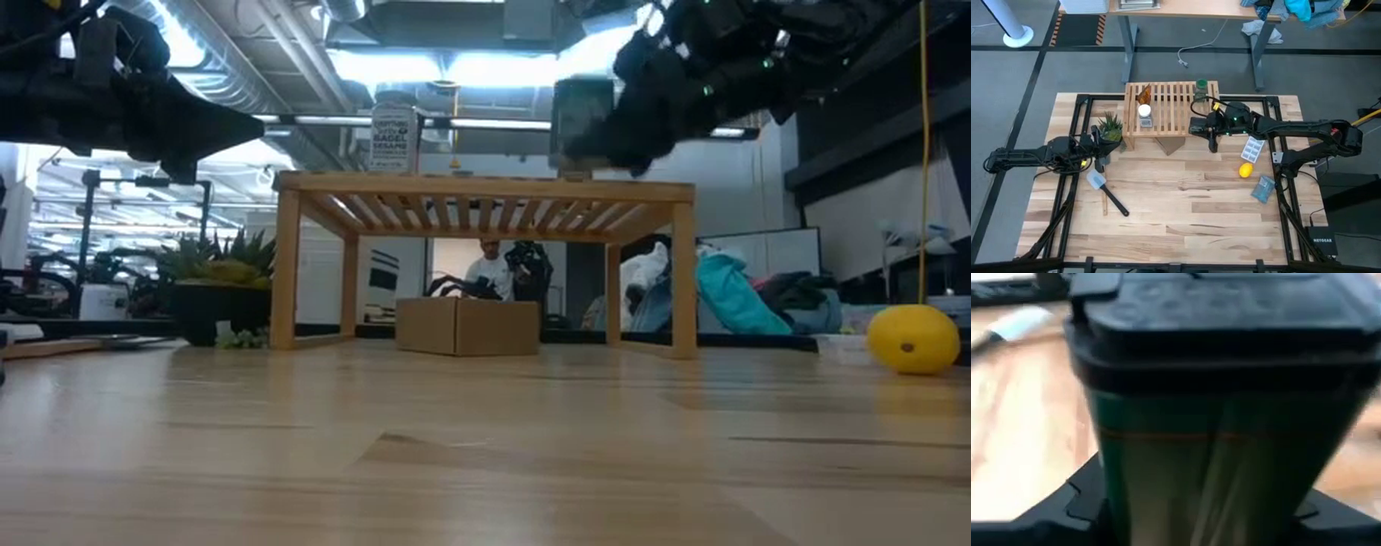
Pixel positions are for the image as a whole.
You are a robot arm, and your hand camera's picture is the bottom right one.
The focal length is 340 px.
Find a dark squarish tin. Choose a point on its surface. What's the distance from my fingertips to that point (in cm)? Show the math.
Where the fingertips would meet: pixel (1171, 458), depth ≈ 10.9 cm
Dark squarish tin: pixel (1225, 393), depth ≈ 4.2 cm
Ahead = object depth - fingertip depth = 4.2 - 10.9 = -6.7 cm
Right of the fingertips ≈ 0.0 cm
Down from the fingertips ≈ -2.0 cm
Distance = √(ahead² + right² + down²) = √((-6.7)² + 0.0² + (-2.0)²) = 7.0 cm
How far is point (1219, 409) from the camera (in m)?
0.044
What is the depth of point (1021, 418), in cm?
38.0
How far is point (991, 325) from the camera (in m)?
0.529
